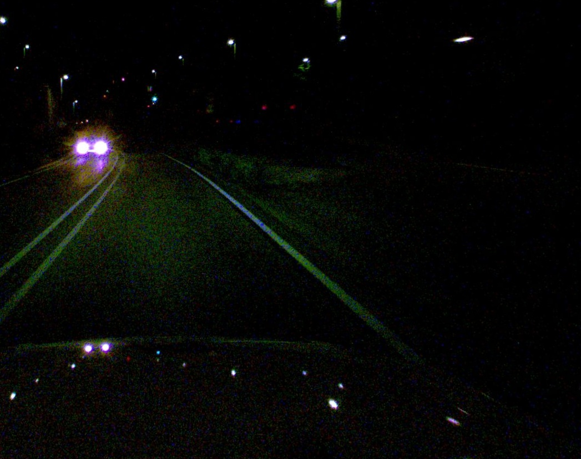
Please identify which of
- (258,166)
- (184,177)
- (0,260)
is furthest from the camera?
(184,177)

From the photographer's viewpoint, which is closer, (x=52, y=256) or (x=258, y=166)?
(x=52, y=256)

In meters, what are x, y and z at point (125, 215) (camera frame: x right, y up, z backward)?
(-3.00, 0.18, -9.75)

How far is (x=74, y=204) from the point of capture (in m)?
11.1

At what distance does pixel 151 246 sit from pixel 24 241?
6.24 feet

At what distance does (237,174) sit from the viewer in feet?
55.9

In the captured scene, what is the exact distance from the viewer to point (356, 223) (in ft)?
27.2

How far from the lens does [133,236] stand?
7871 millimetres

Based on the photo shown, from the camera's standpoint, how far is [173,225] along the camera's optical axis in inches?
347

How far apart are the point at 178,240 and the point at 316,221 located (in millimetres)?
2182

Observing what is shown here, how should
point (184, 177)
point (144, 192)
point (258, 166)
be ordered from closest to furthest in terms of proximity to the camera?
point (144, 192)
point (258, 166)
point (184, 177)

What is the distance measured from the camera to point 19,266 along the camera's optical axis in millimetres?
5939

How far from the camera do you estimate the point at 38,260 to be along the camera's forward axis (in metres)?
6.25

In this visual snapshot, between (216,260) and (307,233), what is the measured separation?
6.18ft

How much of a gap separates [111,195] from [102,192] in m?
0.99

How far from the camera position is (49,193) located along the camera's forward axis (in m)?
13.3

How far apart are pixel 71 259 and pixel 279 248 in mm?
2678

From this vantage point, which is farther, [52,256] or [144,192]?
[144,192]

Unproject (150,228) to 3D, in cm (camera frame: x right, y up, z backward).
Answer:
(-222, -2, -860)

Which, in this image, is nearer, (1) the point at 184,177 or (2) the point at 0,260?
(2) the point at 0,260

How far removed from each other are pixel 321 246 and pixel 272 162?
7.74 meters

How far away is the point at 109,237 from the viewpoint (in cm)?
778

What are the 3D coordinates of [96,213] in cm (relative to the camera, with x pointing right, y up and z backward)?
(-369, 24, -1007)
